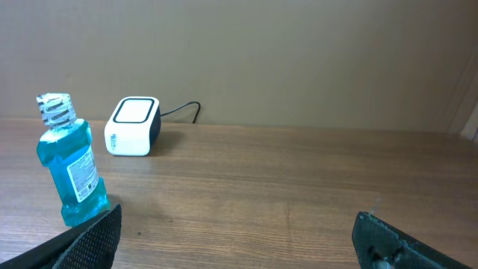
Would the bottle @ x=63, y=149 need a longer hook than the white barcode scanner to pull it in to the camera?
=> No.
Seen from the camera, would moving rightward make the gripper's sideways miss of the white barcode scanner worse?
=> Yes.
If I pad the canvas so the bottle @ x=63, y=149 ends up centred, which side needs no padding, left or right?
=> Right.
